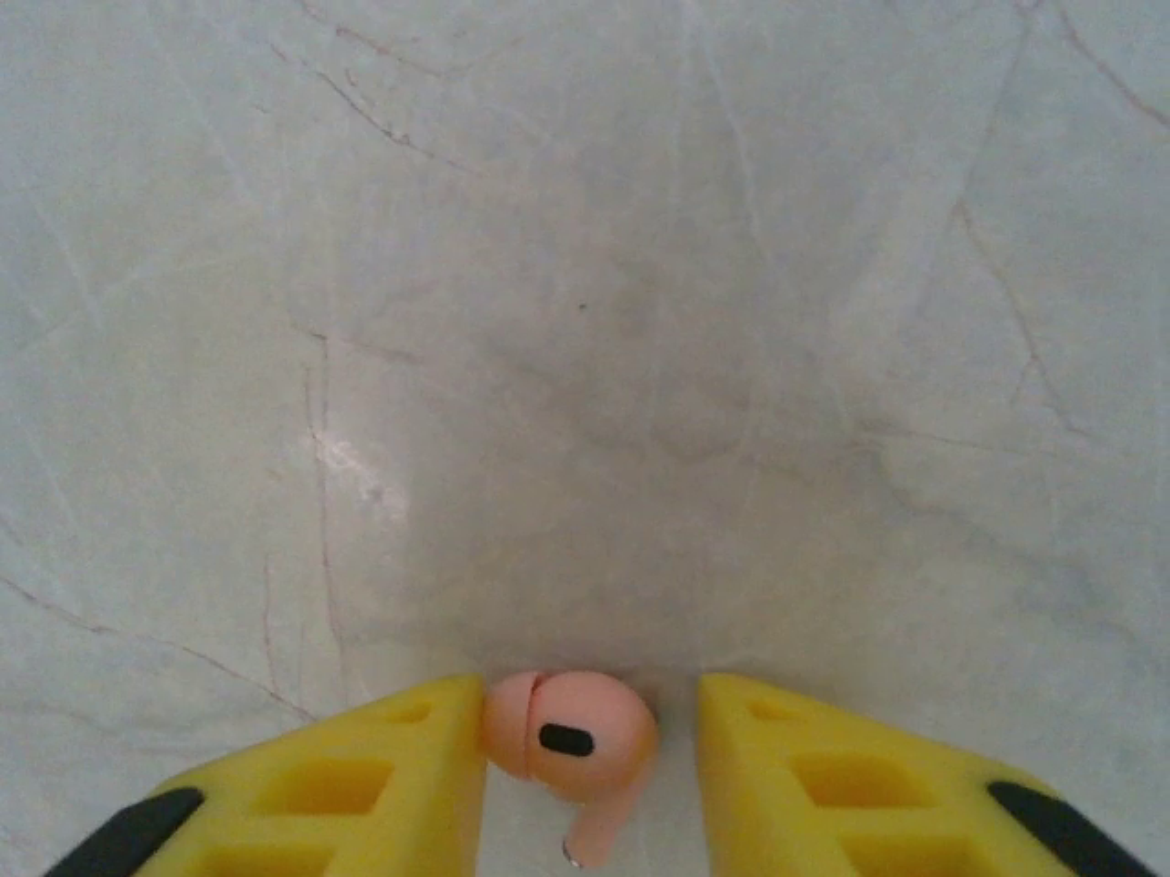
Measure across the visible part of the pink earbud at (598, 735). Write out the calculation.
True span: about 1.6 cm
Edge pixels: (540, 781), (643, 702)
Span in pixels = sqrt((643 - 540)^2 + (781 - 702)^2) = 130 px
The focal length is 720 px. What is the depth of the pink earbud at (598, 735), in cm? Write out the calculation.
Distance from the camera = focal length * true span / span in pixels = 720 * 1.6 / 130 = 8.9 cm
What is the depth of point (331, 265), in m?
0.078
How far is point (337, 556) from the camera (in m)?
0.092
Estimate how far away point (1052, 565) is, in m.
0.080
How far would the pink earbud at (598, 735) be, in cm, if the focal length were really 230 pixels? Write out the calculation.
Distance from the camera = focal length * true span / span in pixels = 230 * 1.6 / 130 = 2.8 cm
